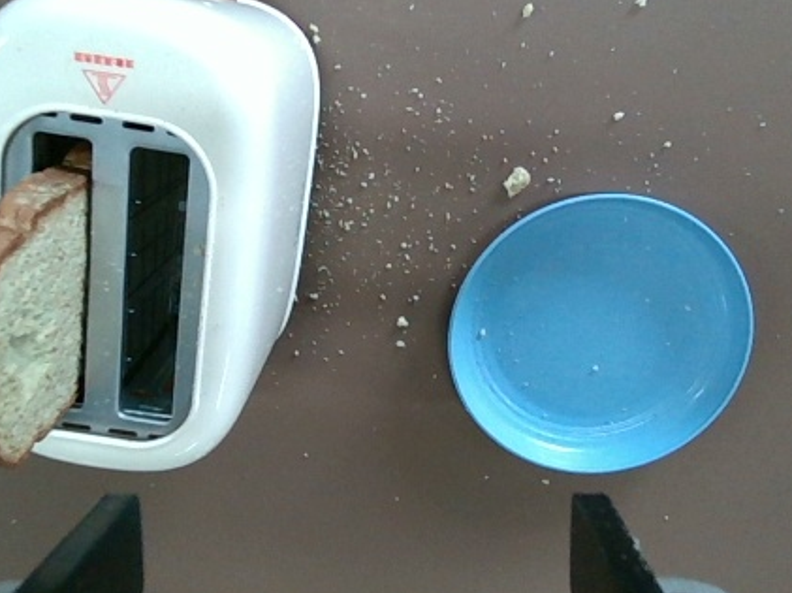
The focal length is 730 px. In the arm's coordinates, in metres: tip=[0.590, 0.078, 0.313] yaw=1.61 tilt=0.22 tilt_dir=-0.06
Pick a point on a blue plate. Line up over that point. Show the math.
Blue plate: pixel (601, 328)
Spot straight below the gripper: (398, 179)
Offset right in the picture ~ 0.133 m
Offset up in the picture ~ -0.103 m
Picture right, in the arm's axes = (cos(yaw), sin(yaw)) = (cos(1.61), sin(1.61)) = (-0.039, 0.999)
Picture up, in the arm's axes = (-sin(yaw), cos(yaw)) = (-0.999, -0.039)
Move = offset right * picture right + offset up * picture up = 0.133 * (-0.039, 0.999) + (-0.103) * (-0.999, -0.039) = (0.098, 0.137) m
New position = tip + move = (0.590, 0.078) + (0.098, 0.137) = (0.688, 0.215) m
Length of the move = sqrt(0.098**2 + 0.137**2) = 0.168 m
Lined up before moving (within 0.02 m)? 0.168 >= 0.02, so no
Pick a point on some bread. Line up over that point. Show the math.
Bread: pixel (8, 337)
Spot straight below the gripper: (398, 179)
Offset right in the picture ~ -0.137 m
Offset up in the picture ~ -0.005 m
Picture right, in the arm's axes = (cos(yaw), sin(yaw)) = (cos(1.61), sin(1.61)) = (-0.039, 0.999)
Picture up, in the arm's axes = (-sin(yaw), cos(yaw)) = (-0.999, -0.039)
Move = offset right * picture right + offset up * picture up = -0.137 * (-0.039, 0.999) + (-0.005) * (-0.999, -0.039) = (0.010, -0.137) m
New position = tip + move = (0.590, 0.078) + (0.010, -0.137) = (0.600, -0.059) m
Length of the move = sqrt(0.010**2 + (-0.137)**2) = 0.137 m
Lined up before moving (within 0.02 m)? 0.137 >= 0.02, so no
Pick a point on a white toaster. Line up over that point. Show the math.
White toaster: pixel (187, 83)
Spot straight below the gripper: (398, 179)
Offset right in the picture ~ -0.078 m
Offset up in the picture ~ 0.080 m
Picture right, in the arm's axes = (cos(yaw), sin(yaw)) = (cos(1.61), sin(1.61)) = (-0.039, 0.999)
Picture up, in the arm's axes = (-sin(yaw), cos(yaw)) = (-0.999, -0.039)
Move = offset right * picture right + offset up * picture up = -0.078 * (-0.039, 0.999) + 0.080 * (-0.999, -0.039) = (-0.077, -0.081) m
New position = tip + move = (0.590, 0.078) + (-0.077, -0.081) = (0.513, -0.003) m
Length of the move = sqrt((-0.077)**2 + (-0.081)**2) = 0.112 m
Lined up before moving (within 0.02 m)? 0.112 >= 0.02, so no
